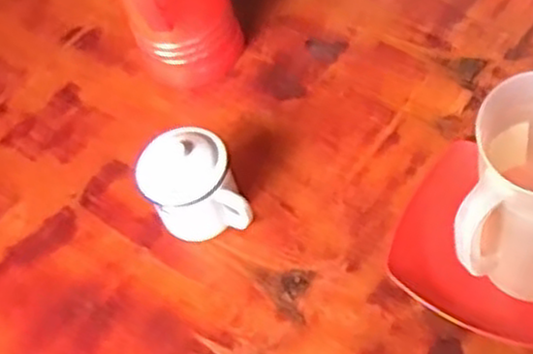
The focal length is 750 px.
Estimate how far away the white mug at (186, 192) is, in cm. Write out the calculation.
Endpoints: (166, 131), (211, 239)
Actual size: about 12.7 cm
Size in pixels = sqrt((211 - 166)^2 + (239 - 131)^2) = 117 px
Depth = focal length * actual size / size in pixels = 750 * 12.7 / 117 = 81.4 cm
